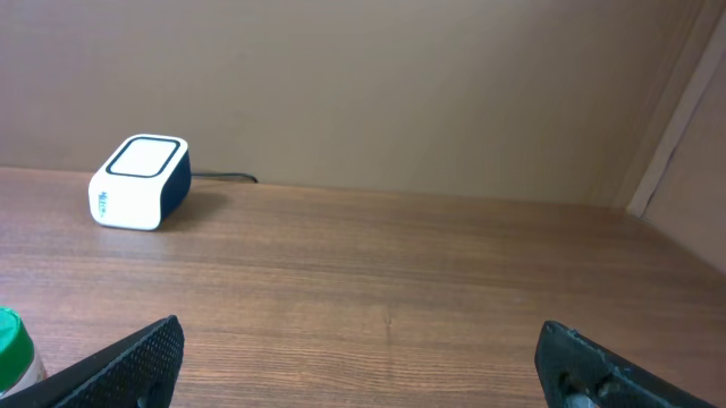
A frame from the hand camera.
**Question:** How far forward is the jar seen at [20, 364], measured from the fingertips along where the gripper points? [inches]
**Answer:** About 3.0 inches along the axis.

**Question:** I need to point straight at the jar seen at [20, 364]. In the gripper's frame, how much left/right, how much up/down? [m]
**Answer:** Shift 0.190 meters left and 0.096 meters down.

